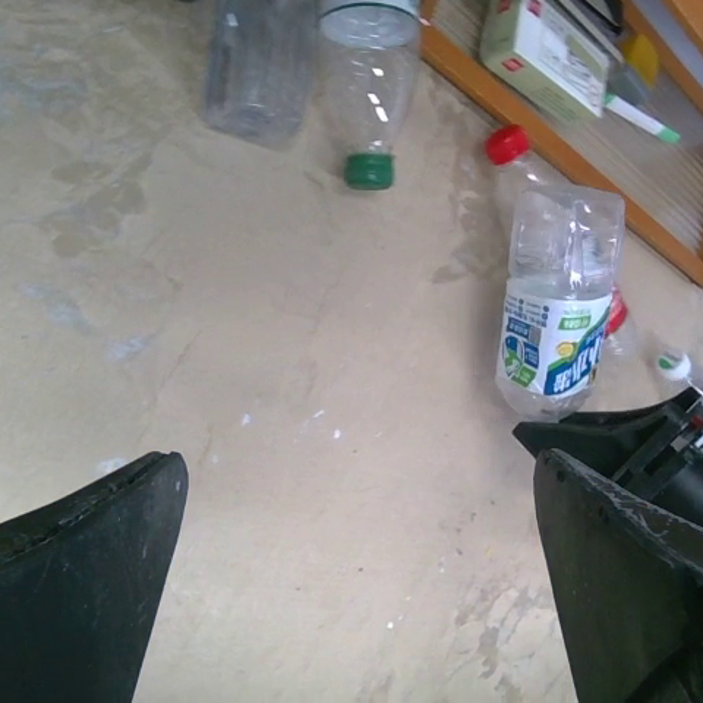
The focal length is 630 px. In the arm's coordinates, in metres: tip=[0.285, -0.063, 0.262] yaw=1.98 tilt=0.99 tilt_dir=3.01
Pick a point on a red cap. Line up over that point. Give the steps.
Red cap: pixel (507, 147)
Spot straight below the gripper: (90, 384)
Offset right in the image ≈ 0.293 m
Offset up in the image ≈ 0.173 m
Image right, in the arm's axes = (cos(yaw), sin(yaw)) = (cos(1.98), sin(1.98)) = (-0.398, 0.917)
Image up, in the arm's axes = (-sin(yaw), cos(yaw)) = (-0.917, -0.398)
Move = offset right × image right + offset up × image up = 0.293 × (-0.398, 0.917) + 0.173 × (-0.917, -0.398) = (-0.275, 0.200) m
New position = tip + move = (0.285, -0.063) + (-0.275, 0.200) = (0.010, 0.137) m
Length of the move = √((-0.275)² + 0.200²) = 0.340 m
Lined up already (within 0.02 m)? 0.340 ≥ 0.02, so no
